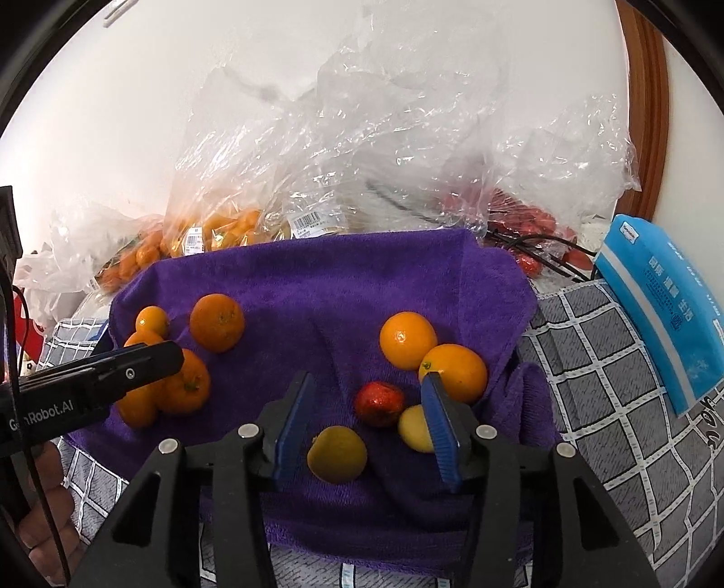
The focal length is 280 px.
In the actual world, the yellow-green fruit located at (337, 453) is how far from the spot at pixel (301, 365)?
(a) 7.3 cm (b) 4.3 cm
(a) 7.3 cm
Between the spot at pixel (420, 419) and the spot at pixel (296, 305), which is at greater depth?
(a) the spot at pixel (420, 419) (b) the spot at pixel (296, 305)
(b) the spot at pixel (296, 305)
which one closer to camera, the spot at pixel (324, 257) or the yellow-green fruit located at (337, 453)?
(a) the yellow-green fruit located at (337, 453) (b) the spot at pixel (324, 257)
(a) the yellow-green fruit located at (337, 453)
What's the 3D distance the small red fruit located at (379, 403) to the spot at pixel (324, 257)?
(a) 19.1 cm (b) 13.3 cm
(b) 13.3 cm
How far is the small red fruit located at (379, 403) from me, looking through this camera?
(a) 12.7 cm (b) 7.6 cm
(a) 12.7 cm
